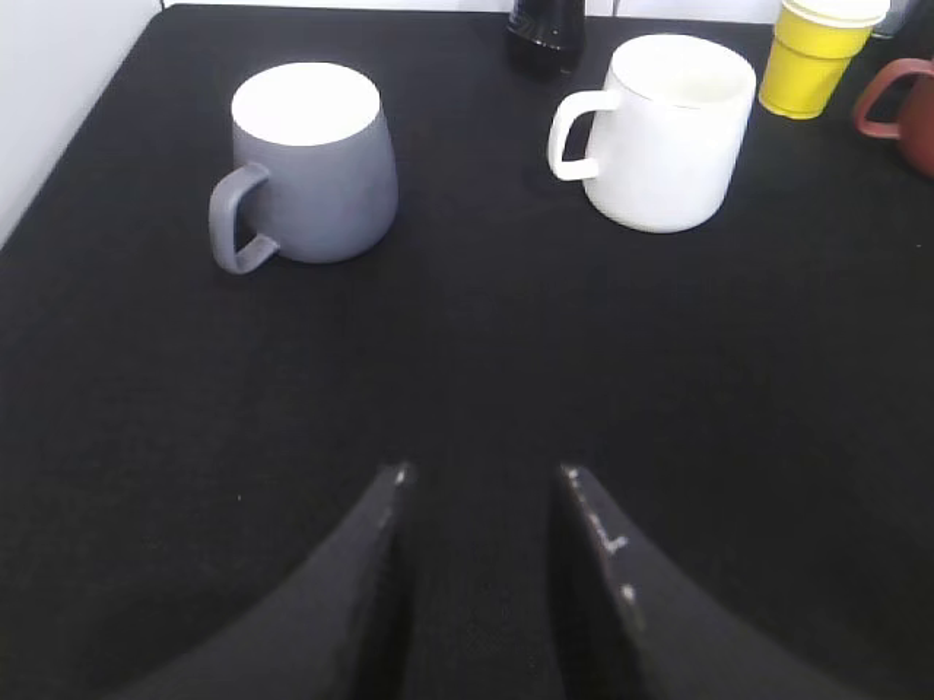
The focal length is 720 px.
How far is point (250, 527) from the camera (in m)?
0.293
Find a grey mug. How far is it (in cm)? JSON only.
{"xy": [310, 164], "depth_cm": 34.3}
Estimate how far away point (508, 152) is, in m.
0.486
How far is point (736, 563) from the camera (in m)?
0.293
